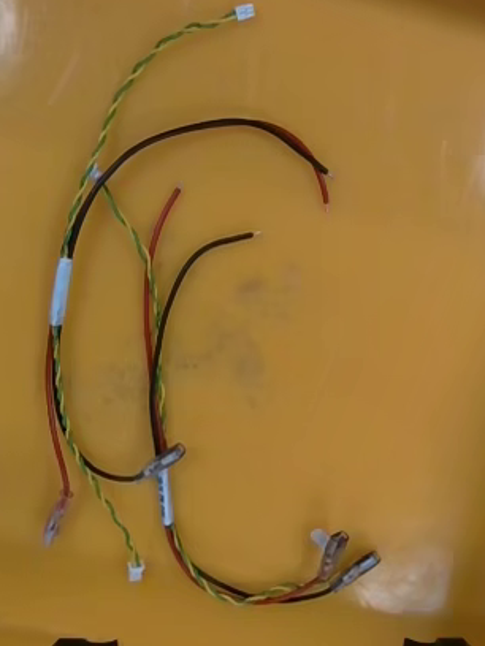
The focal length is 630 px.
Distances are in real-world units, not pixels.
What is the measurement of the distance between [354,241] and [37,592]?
179mm

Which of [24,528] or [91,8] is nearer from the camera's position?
[91,8]

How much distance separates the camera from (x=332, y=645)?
0.247m

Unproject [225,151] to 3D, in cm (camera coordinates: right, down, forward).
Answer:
(-0.5, -5.6, 20.8)

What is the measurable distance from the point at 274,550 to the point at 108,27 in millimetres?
192

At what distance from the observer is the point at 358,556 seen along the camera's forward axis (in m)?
0.239

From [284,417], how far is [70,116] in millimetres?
125

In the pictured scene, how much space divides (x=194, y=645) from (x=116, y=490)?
7.4 cm

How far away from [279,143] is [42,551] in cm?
17.3

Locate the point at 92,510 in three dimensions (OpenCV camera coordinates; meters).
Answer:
(-0.056, 0.071, 0.233)

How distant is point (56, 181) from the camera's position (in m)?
0.209

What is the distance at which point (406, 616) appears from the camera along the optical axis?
24.5 centimetres

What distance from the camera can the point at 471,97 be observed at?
0.677 feet

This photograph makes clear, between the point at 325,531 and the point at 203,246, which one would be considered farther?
the point at 325,531

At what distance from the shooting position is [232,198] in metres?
0.211

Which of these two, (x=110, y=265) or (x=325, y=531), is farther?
(x=325, y=531)

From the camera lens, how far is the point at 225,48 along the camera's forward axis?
0.663 feet

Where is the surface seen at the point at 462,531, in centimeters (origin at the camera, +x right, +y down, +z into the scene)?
(8.6, 8.2, 23.8)

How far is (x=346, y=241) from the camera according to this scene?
8.46 inches

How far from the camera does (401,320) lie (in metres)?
0.221

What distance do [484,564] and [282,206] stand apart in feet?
0.529
